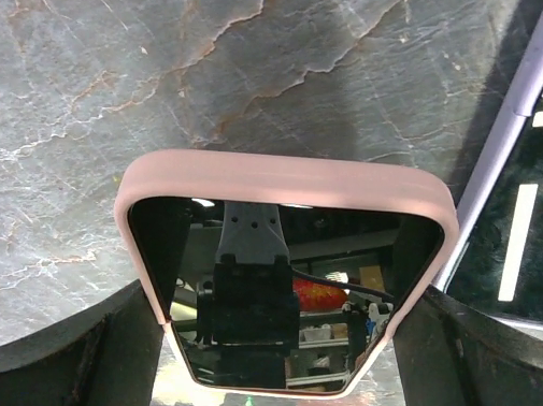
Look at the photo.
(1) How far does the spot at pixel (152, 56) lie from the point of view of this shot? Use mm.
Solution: 115 millimeters.
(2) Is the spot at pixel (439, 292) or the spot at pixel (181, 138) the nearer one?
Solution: The spot at pixel (439, 292).
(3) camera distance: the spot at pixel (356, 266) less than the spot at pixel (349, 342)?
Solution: Yep.
